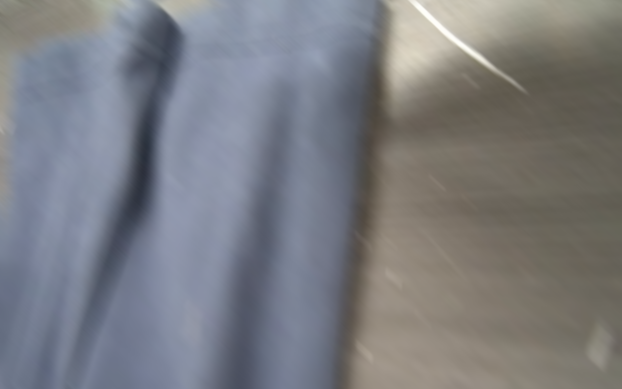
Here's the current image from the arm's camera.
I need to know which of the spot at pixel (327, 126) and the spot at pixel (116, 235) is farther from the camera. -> the spot at pixel (116, 235)
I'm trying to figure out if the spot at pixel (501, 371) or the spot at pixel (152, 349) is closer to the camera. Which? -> the spot at pixel (501, 371)
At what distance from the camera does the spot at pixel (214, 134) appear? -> 16.1 centimeters
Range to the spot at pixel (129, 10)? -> 16.9 centimeters
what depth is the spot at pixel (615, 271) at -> 9.7 centimeters
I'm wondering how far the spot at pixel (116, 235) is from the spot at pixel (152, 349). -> 5.3 centimeters
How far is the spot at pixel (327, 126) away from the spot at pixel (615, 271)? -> 10.0 centimeters
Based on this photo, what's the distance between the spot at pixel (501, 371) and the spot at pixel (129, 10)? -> 20.5 centimeters
